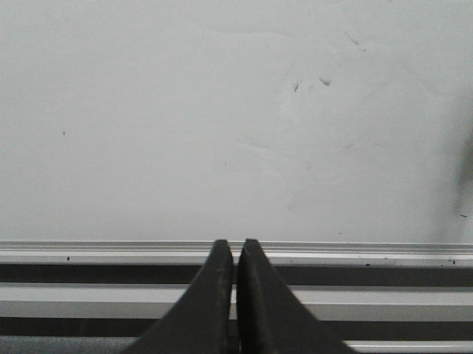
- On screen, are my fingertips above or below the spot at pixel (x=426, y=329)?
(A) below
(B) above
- B
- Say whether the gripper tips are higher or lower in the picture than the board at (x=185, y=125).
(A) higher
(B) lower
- B
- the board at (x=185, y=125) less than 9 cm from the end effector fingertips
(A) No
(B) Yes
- A
